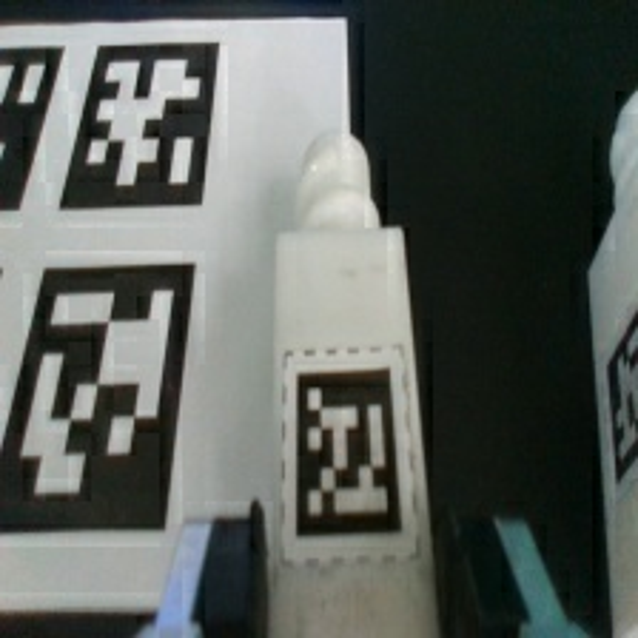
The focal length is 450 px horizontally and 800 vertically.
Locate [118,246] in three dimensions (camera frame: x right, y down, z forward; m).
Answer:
(-0.066, -0.012, 0.145)

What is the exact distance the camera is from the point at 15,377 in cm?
13.0

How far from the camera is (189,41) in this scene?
0.178 meters

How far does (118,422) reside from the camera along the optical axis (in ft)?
0.408

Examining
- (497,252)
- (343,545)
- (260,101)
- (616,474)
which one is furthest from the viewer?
(260,101)

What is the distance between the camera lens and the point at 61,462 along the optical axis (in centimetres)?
12.1

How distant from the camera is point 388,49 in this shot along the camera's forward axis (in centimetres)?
17.6

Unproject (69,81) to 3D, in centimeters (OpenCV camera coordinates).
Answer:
(-9.6, -5.0, 17.2)

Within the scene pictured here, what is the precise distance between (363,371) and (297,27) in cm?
11.3

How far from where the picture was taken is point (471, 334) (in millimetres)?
133

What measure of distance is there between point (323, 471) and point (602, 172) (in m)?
0.125

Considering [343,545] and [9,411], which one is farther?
[9,411]

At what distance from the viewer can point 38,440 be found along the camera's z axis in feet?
0.405

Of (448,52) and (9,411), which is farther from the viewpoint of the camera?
(448,52)

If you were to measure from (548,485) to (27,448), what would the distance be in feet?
0.458

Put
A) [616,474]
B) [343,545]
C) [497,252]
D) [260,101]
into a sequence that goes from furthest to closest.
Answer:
1. [260,101]
2. [497,252]
3. [616,474]
4. [343,545]

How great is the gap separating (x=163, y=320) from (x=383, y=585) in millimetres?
84

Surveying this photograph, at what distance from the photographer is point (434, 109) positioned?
16.4 centimetres

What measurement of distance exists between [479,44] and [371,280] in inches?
4.15

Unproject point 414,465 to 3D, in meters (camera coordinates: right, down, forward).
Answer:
(0.018, 0.017, 0.087)

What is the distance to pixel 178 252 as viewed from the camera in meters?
0.144

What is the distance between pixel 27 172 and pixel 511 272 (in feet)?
0.536

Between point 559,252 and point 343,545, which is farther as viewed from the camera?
point 559,252
